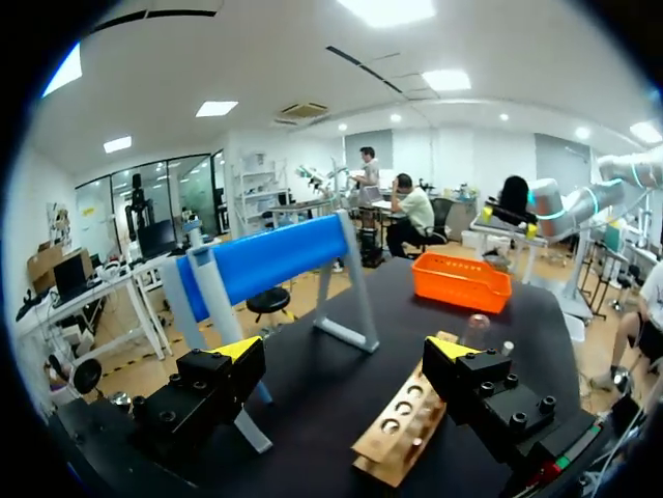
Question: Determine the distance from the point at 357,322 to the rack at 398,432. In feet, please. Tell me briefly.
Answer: My estimate is 1.1 ft.

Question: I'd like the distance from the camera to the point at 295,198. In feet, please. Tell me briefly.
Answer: 17.4 ft, roughly.

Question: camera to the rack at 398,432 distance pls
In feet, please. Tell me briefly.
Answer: I'd say 0.6 ft.

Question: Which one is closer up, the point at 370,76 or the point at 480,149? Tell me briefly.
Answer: That's the point at 370,76.

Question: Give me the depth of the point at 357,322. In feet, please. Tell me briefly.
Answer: Close to 1.7 ft.

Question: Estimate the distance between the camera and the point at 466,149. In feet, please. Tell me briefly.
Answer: Estimated at 13.3 ft.

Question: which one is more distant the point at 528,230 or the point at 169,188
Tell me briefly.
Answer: The point at 169,188 is the farther one.

